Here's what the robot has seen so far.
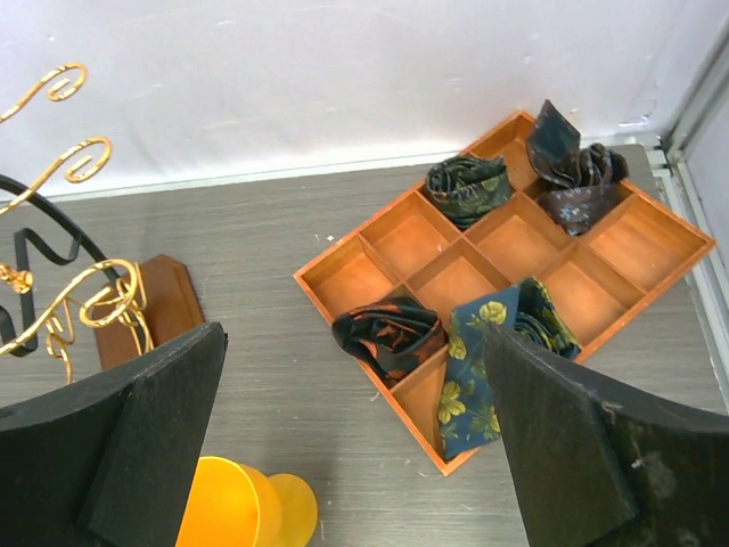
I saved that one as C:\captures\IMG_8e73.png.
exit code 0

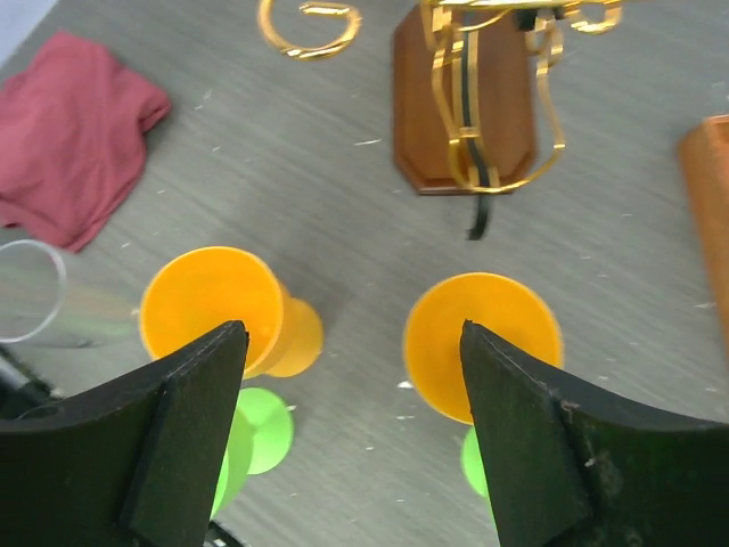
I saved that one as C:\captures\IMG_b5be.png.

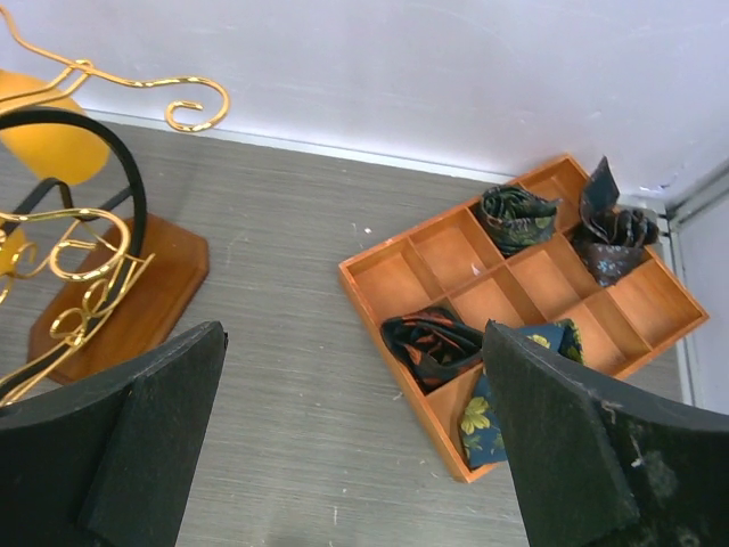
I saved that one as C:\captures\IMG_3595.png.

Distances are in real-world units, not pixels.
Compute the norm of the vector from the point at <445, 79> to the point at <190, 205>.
approx. 0.349 m
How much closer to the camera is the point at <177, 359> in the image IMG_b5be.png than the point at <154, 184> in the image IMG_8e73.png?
0.581 m
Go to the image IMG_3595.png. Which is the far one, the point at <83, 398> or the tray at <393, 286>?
the tray at <393, 286>
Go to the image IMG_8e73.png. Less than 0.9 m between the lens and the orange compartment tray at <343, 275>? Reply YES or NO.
YES
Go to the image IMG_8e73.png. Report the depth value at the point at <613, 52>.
approx. 0.474 m
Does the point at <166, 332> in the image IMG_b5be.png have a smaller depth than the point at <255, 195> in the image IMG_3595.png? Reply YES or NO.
YES
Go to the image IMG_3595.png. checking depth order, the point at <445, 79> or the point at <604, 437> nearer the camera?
the point at <604, 437>
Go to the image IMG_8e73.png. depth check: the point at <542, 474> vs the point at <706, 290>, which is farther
the point at <706, 290>
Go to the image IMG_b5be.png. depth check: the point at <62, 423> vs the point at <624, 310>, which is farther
the point at <624, 310>
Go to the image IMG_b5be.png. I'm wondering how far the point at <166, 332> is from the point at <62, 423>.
approx. 0.224 m
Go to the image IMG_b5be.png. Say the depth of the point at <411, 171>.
approx. 0.430 m
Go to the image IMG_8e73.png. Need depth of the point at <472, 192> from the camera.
approx. 0.477 m
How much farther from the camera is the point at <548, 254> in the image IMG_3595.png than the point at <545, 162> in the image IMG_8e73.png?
0.089 m
